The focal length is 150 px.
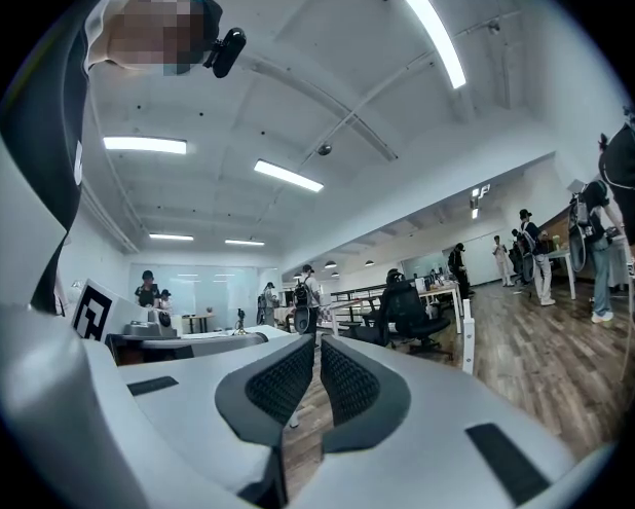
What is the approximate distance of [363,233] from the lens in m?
3.320

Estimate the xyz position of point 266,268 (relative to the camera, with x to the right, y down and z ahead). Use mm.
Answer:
(-1934, 546, 5739)

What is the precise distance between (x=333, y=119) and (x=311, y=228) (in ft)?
10.131

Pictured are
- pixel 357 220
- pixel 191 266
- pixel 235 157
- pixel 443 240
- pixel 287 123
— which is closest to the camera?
pixel 287 123

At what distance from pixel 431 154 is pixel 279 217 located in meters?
4.363

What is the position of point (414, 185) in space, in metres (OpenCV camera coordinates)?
(1.776, -1.266, 2.451)

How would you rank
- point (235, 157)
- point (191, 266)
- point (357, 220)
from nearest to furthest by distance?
point (235, 157)
point (357, 220)
point (191, 266)

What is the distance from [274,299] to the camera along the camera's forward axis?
4.162 meters

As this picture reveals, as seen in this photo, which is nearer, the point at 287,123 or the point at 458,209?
the point at 287,123

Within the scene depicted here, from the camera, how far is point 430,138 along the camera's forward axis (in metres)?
2.122

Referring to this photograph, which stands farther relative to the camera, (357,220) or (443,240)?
(443,240)

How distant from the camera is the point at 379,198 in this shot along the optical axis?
302.7 centimetres

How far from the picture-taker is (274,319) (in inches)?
161.53

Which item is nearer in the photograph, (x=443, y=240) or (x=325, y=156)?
(x=325, y=156)

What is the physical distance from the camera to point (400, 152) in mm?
2609

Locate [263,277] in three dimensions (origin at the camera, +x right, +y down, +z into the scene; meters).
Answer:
(-2.004, 0.839, 5.570)

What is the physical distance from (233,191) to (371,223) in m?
3.341

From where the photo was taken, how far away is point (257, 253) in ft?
18.826

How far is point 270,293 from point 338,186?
11.213ft

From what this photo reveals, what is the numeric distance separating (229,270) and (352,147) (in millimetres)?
5148

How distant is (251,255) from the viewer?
18.355 ft

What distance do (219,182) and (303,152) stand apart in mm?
2011

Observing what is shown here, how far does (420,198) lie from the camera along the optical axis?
7.775ft
